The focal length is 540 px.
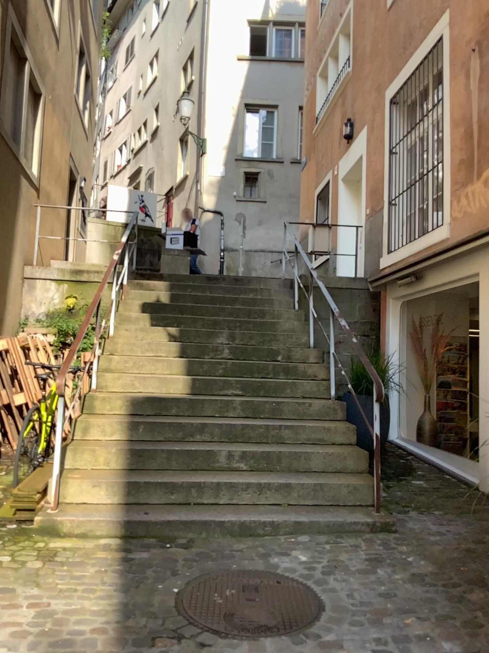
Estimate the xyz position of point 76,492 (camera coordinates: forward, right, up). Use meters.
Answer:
(3.77, -1.18, -1.17)

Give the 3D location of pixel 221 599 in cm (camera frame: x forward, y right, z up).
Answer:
(267, -12, -135)

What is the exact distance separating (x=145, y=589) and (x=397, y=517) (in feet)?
6.44

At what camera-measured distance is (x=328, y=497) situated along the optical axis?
393 centimetres

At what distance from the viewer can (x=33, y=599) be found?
260 centimetres

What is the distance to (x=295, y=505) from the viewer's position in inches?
153

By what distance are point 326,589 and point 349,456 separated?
162 centimetres

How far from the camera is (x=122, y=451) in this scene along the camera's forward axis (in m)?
4.21

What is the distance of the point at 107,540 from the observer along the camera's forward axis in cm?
330

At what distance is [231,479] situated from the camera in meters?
4.02

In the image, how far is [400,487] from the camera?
4633 mm

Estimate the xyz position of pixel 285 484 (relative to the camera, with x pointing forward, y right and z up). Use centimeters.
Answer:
(403, 30, -119)

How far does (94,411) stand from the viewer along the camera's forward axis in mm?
4773

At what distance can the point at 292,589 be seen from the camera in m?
2.79

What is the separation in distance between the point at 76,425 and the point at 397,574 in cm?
277
